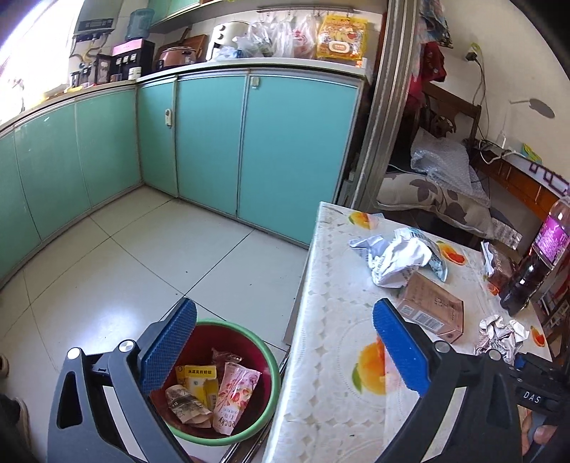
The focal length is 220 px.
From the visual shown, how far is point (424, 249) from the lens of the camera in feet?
0.627

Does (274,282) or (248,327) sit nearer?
(248,327)

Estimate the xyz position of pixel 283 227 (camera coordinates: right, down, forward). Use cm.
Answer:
(-1.1, -5.4, 94.8)

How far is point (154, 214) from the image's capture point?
1027 millimetres

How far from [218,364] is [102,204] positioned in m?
1.241

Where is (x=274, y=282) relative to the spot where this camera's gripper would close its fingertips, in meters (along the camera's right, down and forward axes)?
(-0.042, 0.124, 0.675)

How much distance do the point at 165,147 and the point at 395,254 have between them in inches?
47.36

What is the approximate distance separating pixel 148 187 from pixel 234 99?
92.1cm

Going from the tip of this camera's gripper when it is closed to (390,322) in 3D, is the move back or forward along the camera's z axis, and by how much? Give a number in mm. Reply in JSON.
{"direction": "back", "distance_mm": 41}

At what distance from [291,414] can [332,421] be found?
30mm

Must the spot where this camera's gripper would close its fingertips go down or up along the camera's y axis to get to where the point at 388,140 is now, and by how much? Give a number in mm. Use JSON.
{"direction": "up", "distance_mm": 253}

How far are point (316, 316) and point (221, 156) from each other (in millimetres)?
875

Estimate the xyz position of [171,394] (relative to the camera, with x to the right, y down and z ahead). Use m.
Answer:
(-0.223, 0.303, 0.306)

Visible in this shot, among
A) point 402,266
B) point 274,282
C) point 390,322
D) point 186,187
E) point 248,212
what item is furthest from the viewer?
point 186,187

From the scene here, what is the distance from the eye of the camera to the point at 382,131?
1.312 feet

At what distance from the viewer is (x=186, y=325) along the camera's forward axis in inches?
3.64

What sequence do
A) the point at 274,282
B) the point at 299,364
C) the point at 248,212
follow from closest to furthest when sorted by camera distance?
the point at 299,364
the point at 274,282
the point at 248,212

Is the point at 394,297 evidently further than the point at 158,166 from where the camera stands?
No

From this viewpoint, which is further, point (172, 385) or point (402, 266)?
point (172, 385)

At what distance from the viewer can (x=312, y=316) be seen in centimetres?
18.8

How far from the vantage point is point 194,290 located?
2.343ft

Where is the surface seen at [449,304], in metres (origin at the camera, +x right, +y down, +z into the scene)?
(0.185, 0.073, 0.189)

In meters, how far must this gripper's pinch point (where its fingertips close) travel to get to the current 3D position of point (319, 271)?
0.111

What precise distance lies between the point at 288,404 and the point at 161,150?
4.201 ft

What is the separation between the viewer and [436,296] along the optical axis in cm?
19.8

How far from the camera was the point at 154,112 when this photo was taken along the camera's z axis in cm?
88.8

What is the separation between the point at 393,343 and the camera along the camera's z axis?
0.273 feet
